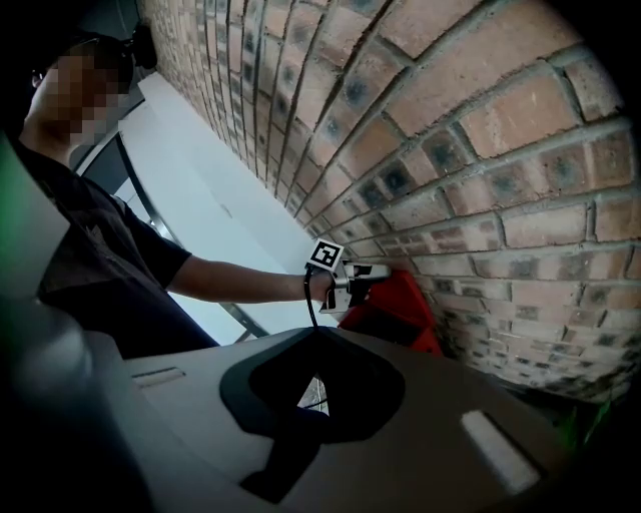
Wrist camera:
Query: Is the surface at [444, 327] more remote from the camera than the surface at [287, 245]?
Result: Nope
Query: Depth-wise, the surface at [270, 177] or the surface at [205, 309]: which comes first? Answer in a sentence.
Result: Weighing the surface at [270, 177] against the surface at [205, 309] for camera distance, the nearer is the surface at [270, 177].
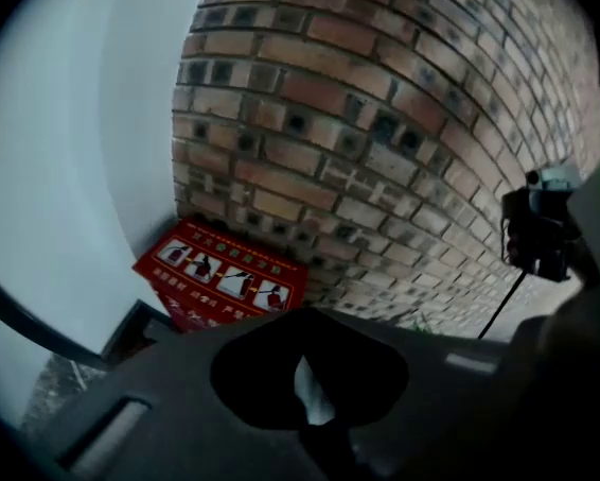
Query: Is the surface at [277, 121] more remote from the camera than the surface at [314, 262]?
Result: Nope
Query: Depth-wise, the surface at [164, 219] or the surface at [380, 318]: which comes first? Answer in a sentence.
Result: Weighing the surface at [164, 219] against the surface at [380, 318] for camera distance, the nearer is the surface at [164, 219].
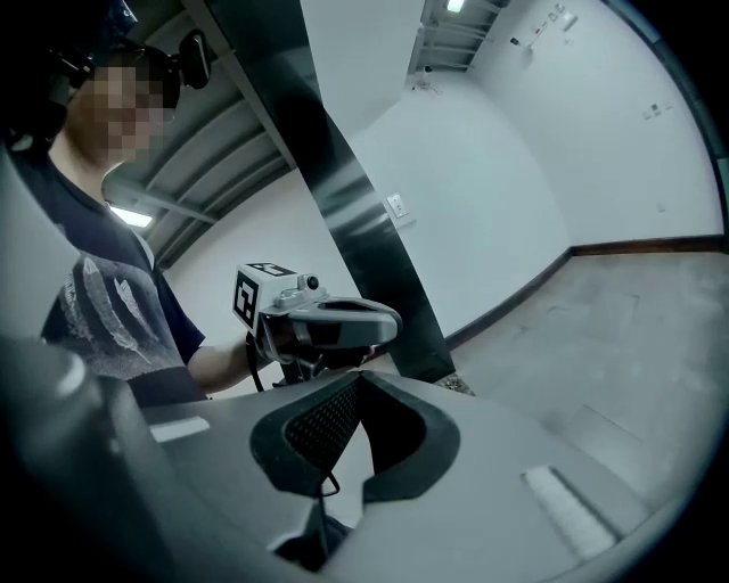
Query: Is the surface at [218, 315] more remote from the camera than the surface at [337, 202]?
Result: Yep
Query: Depth-wise, the surface at [485, 149] or the surface at [227, 298]: which comes first? Answer in a sentence.
Result: Weighing the surface at [485, 149] against the surface at [227, 298] for camera distance, the nearer is the surface at [485, 149].
